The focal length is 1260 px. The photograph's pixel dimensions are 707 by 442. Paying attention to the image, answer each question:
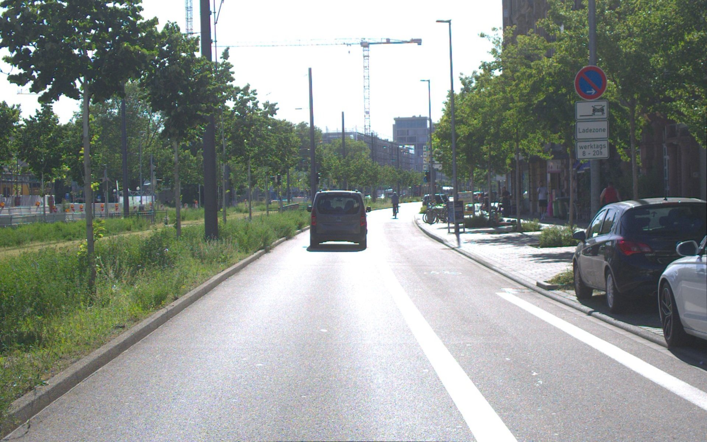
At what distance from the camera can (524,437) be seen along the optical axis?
816 cm

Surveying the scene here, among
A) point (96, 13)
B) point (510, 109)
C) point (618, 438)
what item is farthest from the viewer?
point (510, 109)

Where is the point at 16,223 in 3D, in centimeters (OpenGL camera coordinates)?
(-1365, -29, -5145)

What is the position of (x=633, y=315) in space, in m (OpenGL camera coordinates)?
(3.61, -1.26, -16.17)

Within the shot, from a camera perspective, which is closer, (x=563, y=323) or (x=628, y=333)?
(x=628, y=333)

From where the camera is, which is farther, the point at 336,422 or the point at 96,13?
the point at 96,13

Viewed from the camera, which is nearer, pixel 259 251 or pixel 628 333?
pixel 628 333

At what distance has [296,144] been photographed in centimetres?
5733

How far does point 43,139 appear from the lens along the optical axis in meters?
56.9

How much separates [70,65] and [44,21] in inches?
31.1

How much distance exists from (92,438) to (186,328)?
264 inches

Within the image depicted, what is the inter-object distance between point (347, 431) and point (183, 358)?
3.94 m

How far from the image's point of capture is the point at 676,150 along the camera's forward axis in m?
45.2

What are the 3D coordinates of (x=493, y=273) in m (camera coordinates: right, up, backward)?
(2.93, -1.17, -25.87)

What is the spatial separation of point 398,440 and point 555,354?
4.82m

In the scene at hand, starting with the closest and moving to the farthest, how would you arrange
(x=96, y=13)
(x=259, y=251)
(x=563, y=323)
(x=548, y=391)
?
(x=548, y=391)
(x=563, y=323)
(x=96, y=13)
(x=259, y=251)

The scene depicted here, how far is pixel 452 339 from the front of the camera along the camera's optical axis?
1385 cm

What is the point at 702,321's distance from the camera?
12043 mm

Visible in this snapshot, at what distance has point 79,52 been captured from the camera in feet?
55.7

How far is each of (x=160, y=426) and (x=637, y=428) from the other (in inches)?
126

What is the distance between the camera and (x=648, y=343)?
13.4 m

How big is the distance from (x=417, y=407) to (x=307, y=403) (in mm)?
819

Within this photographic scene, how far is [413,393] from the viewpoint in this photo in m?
9.97
